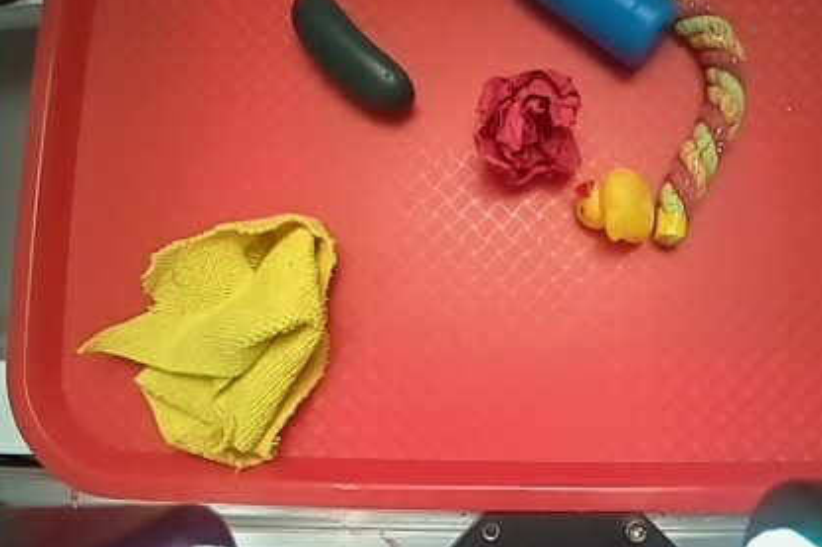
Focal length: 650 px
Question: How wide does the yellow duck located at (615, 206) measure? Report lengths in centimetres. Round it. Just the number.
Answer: 3

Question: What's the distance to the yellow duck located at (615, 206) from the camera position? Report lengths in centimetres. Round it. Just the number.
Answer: 27

